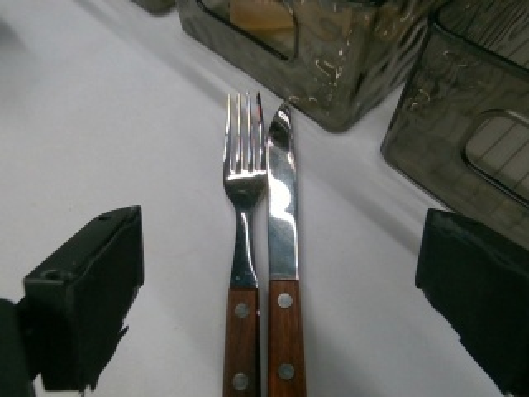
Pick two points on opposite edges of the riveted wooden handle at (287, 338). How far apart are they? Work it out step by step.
True size ~ 1.2 cm
Endpoints: (270, 338), (301, 338)
Apparent size = 301 - 270 = 31 px
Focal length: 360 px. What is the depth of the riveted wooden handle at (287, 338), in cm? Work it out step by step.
Depth = focal length * true size / apparent size = 360 * 1.2 / 31 = 13.9 cm
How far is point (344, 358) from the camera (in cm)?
14.4
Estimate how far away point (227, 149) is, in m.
0.201
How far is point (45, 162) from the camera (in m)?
0.210
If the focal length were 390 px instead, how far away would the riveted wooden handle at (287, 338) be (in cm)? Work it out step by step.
Depth = focal length * true size / apparent size = 390 * 1.2 / 31 = 15.1 cm
